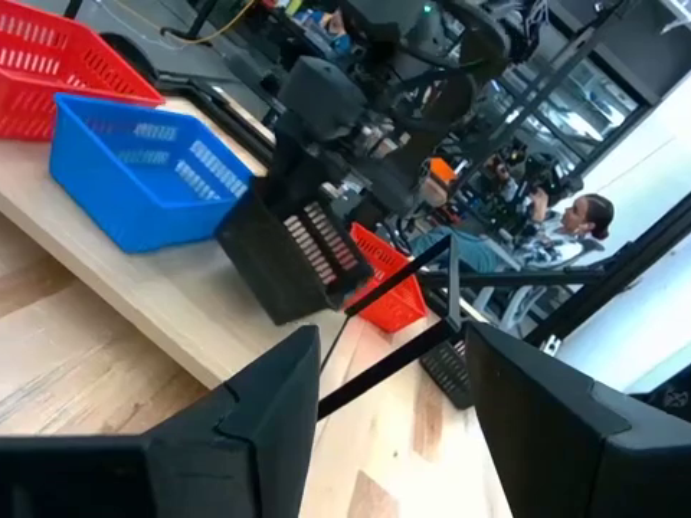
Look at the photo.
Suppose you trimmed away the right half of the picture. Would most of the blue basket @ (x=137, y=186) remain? Yes
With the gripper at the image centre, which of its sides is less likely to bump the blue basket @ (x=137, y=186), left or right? Right
